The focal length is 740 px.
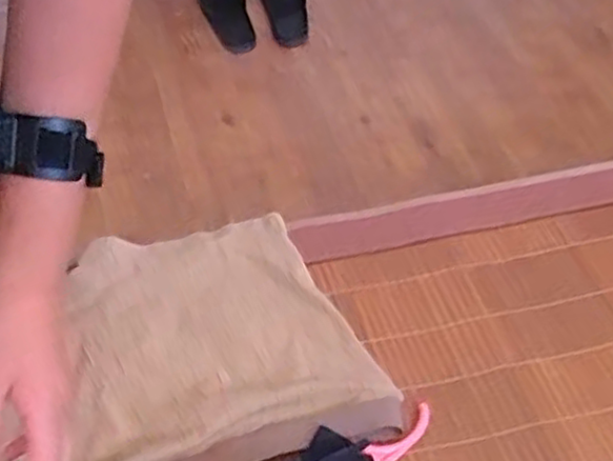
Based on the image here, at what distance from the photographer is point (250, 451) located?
2.005 ft

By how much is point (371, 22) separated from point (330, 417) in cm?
147.1

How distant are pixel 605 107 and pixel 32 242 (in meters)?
1.633

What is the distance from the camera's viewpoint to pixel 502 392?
68.8cm

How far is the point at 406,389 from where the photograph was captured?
0.681 m

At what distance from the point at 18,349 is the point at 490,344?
1.489ft

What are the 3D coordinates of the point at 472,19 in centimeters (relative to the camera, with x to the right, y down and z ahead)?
(40.5, -52.5, 193.7)

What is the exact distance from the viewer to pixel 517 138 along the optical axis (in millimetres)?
1692

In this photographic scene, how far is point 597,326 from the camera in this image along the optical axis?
742mm

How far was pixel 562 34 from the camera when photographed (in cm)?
195.6

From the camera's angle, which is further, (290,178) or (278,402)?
(290,178)

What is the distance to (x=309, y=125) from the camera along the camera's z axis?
1.651 metres

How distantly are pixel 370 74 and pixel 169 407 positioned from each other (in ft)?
4.264

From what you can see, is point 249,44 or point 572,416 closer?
point 572,416

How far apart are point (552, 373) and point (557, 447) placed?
7.1 centimetres

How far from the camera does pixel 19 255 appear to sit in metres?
0.416

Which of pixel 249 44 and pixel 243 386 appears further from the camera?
pixel 249 44

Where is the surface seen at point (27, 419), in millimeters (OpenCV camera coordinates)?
(-160, 109, 406)

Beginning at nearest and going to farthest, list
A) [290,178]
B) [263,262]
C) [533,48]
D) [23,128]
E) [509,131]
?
[23,128]
[263,262]
[290,178]
[509,131]
[533,48]

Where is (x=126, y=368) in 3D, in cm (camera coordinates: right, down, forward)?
(-15.7, 12.1, 63.0)

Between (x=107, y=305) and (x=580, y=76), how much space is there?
151.3cm

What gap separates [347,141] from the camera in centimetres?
162.3

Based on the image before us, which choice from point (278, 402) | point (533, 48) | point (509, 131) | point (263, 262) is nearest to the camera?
point (278, 402)
